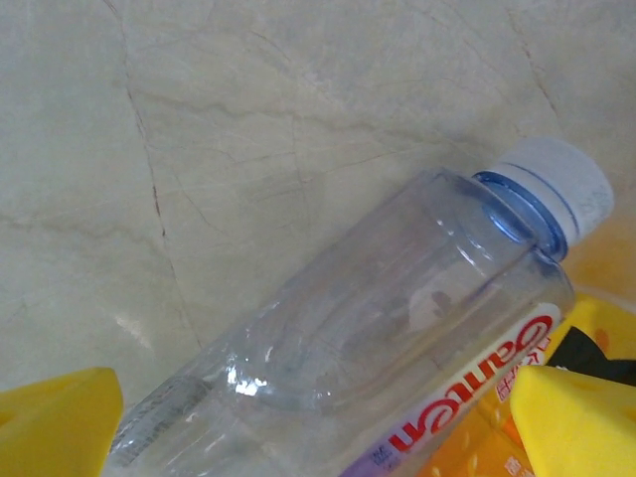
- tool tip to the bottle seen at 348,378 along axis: 35 millimeters.
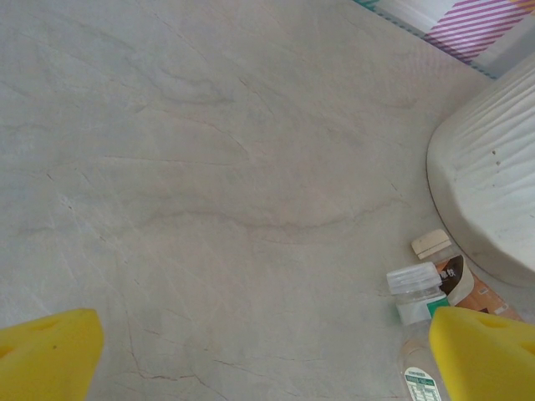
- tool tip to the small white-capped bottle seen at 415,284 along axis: 139 millimeters.
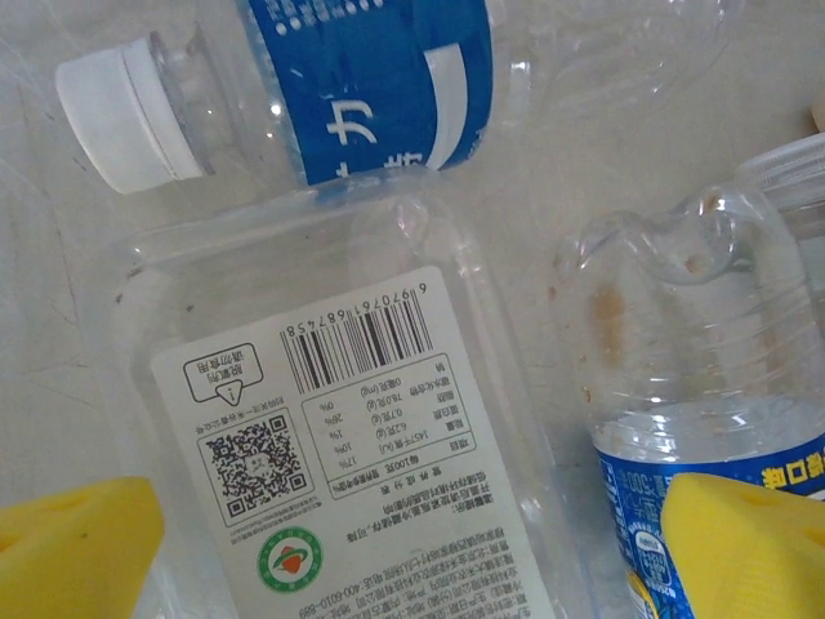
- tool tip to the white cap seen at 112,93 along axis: 43 millimeters.
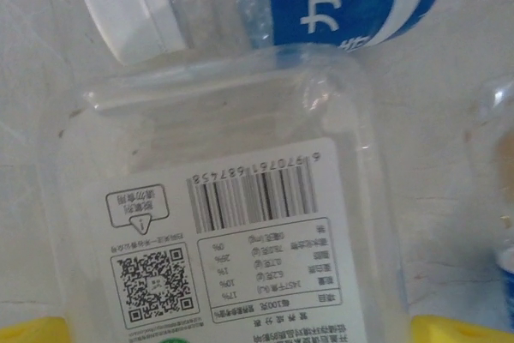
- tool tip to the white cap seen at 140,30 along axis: 28 millimeters.
